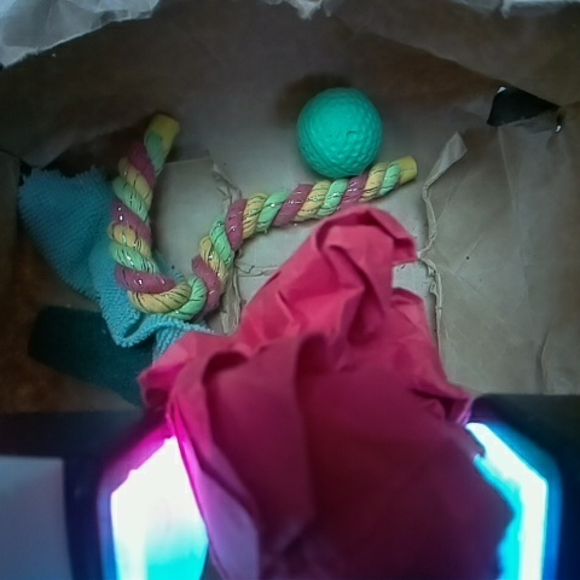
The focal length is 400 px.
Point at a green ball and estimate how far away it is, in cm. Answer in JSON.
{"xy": [338, 133], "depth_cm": 18.7}
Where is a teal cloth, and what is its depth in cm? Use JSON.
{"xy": [64, 231], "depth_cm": 19.3}
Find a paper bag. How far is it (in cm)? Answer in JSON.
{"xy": [570, 242], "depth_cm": 19.4}
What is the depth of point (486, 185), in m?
0.219
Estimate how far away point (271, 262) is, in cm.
21.9
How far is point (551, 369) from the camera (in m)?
0.213
